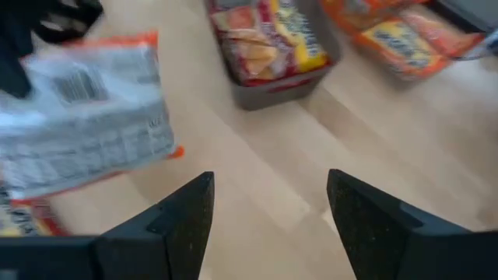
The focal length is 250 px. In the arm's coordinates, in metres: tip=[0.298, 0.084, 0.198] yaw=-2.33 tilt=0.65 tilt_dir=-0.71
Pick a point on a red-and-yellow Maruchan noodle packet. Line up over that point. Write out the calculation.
Red-and-yellow Maruchan noodle packet: at (390, 40)
Where the gripper would land: (265, 203)
Error right in the picture ≈ 0.175 m
Error up in the picture ≈ 0.217 m
Picture right, in the arm's axes = (cos(yaw), sin(yaw)) = (cos(-2.33), sin(-2.33)) = (-0.688, -0.725)
Picture up, in the arm's axes = (-sin(yaw), cos(yaw)) = (0.725, -0.688)
Move = error right · picture right + error up · picture up = 0.175 · (-0.688, -0.725) + 0.217 · (0.725, -0.688) = (0.037, -0.276) m
New position = tip + move = (0.298, 0.084) + (0.037, -0.276) = (0.335, -0.192) m
Length of the move = √(0.037² + (-0.276)²) = 0.278 m
Already lined up (within 0.02 m)? 0.278 ≥ 0.02, so no
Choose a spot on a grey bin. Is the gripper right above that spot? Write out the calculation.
Grey bin: at (258, 97)
Where the gripper would land: (265, 203)
Error right in the picture ≈ -0.007 m
Error up in the picture ≈ 0.127 m
Picture right, in the arm's axes = (cos(yaw), sin(yaw)) = (cos(-2.33), sin(-2.33)) = (-0.688, -0.725)
Picture up, in the arm's axes = (-sin(yaw), cos(yaw)) = (0.725, -0.688)
Move = error right · picture right + error up · picture up = -0.007 · (-0.688, -0.725) + 0.127 · (0.725, -0.688) = (0.097, -0.082) m
New position = tip + move = (0.298, 0.084) + (0.097, -0.082) = (0.395, 0.002) m
Length of the move = √(0.097² + (-0.082)²) = 0.127 m
Lined up (within 0.02 m)? 0.127 ≥ 0.02, so no
